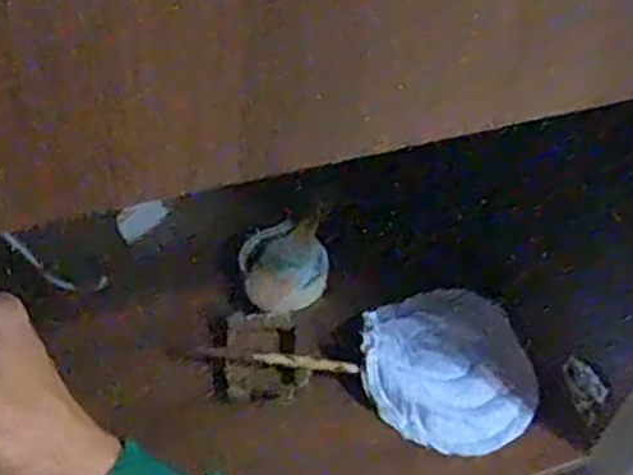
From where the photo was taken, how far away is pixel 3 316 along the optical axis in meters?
0.364

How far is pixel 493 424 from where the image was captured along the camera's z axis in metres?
0.731

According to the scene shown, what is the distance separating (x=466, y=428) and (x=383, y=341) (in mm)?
106

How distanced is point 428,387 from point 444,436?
4.4 cm

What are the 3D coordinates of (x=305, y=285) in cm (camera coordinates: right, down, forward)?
(-1.0, 4.6, 79.2)

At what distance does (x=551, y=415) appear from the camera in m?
0.836

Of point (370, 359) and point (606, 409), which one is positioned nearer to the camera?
point (370, 359)

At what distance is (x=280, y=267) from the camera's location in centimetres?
78.3

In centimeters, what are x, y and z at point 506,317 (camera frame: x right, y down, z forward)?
(17.4, 7.4, 76.3)

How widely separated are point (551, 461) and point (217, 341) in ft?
1.206

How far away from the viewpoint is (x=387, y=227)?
2.563 ft

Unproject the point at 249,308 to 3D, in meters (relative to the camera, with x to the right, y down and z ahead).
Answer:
(-0.063, 0.067, 0.772)

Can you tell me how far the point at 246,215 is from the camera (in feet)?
2.534

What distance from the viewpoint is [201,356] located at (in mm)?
764

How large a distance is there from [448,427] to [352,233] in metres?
0.204

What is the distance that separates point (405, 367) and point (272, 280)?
0.150m

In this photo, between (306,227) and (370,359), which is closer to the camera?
(370,359)

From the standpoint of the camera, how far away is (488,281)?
755 millimetres

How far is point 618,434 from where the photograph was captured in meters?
0.805

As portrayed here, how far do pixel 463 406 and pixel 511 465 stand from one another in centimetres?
17.6
